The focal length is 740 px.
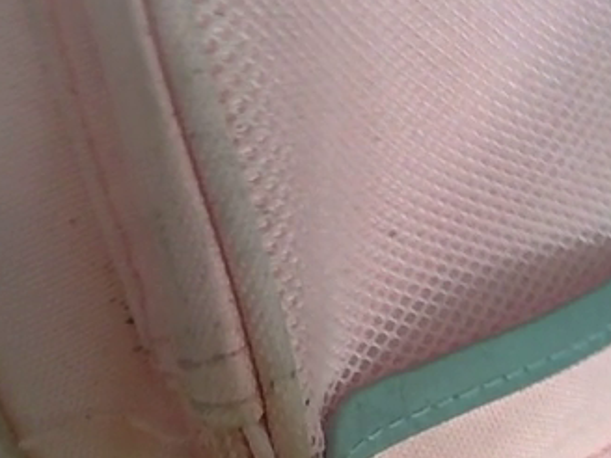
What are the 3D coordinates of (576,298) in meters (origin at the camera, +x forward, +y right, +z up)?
(0.124, 0.045, -0.012)

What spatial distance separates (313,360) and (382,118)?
0.034m

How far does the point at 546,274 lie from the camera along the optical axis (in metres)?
0.120

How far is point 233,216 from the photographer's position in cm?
8.3

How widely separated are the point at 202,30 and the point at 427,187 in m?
0.041

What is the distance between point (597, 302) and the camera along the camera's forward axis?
0.125 metres

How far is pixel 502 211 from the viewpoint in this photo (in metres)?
0.113

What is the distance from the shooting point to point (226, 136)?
0.083m

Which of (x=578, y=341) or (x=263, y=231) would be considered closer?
(x=263, y=231)

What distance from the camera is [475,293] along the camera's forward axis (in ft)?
0.366

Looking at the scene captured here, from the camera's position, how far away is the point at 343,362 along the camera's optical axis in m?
0.096

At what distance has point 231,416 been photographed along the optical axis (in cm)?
8.3

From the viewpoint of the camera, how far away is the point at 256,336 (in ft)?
0.275

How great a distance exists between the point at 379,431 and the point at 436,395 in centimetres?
1.2

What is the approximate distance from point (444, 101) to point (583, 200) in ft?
0.111

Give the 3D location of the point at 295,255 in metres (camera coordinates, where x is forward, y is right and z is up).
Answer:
(0.088, -0.001, -0.003)

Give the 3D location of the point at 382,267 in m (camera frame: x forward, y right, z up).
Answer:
(0.100, 0.010, -0.005)

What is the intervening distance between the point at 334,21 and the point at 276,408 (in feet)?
0.156

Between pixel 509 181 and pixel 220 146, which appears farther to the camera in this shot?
pixel 509 181

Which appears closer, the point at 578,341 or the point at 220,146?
the point at 220,146
